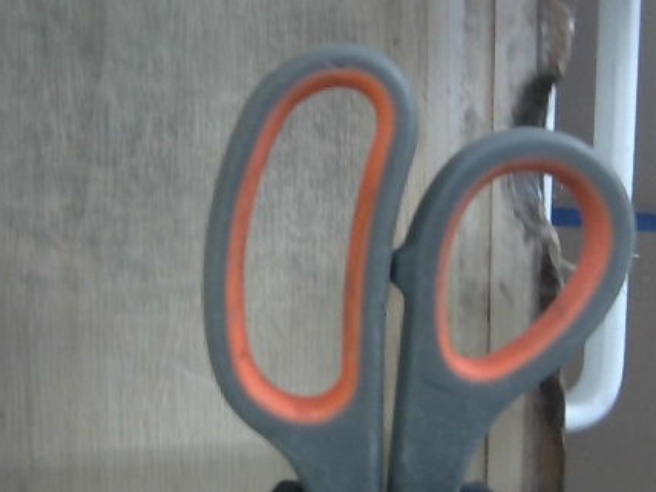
<question>How far away from the viewer does the spot at pixel x=150, y=186 sit? Reply in plain English.</question>
<answer>Seen from the camera, the spot at pixel x=150, y=186 lies at a depth of 9.3 inches.</answer>
<question>How far away from the viewer does the spot at pixel x=66, y=103 sit? Reply in plain English.</question>
<answer>Seen from the camera, the spot at pixel x=66, y=103 lies at a depth of 9.1 inches.</answer>
<question>How far away from the viewer does the spot at pixel x=495, y=288 sit? Reply in plain English.</question>
<answer>Seen from the camera, the spot at pixel x=495, y=288 lies at a depth of 8.3 inches.</answer>
<question>How far away from the viewer does the spot at pixel x=408, y=95 sit? Reply in plain English.</question>
<answer>Seen from the camera, the spot at pixel x=408, y=95 lies at a depth of 5.3 inches.</answer>
<question>How far away from the viewer does the spot at pixel x=357, y=311 sit? Reply in plain English.</question>
<answer>Seen from the camera, the spot at pixel x=357, y=311 lies at a depth of 5.2 inches.</answer>
<question>How far away from the viewer does the spot at pixel x=129, y=253 sit? Reply in plain English.</question>
<answer>Seen from the camera, the spot at pixel x=129, y=253 lies at a depth of 9.4 inches.</answer>
<question>How far away from the viewer does the spot at pixel x=331, y=184 sit? Reply in plain English.</question>
<answer>Looking through the camera, the spot at pixel x=331, y=184 is about 9.7 inches away.</answer>
<question>how far apart the spot at pixel x=66, y=103 and the spot at pixel x=150, y=186
Reply in plain English.</question>
<answer>The real-world distance between the spot at pixel x=66, y=103 and the spot at pixel x=150, y=186 is approximately 1.5 inches.</answer>
